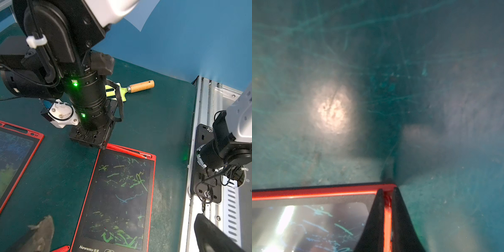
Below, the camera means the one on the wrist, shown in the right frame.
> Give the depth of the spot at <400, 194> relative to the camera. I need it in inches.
3
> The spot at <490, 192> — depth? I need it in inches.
4
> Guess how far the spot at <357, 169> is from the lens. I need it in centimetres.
9
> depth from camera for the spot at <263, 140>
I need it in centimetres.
8
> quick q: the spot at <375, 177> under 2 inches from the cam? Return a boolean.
False
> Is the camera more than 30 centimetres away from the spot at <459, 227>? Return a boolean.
False
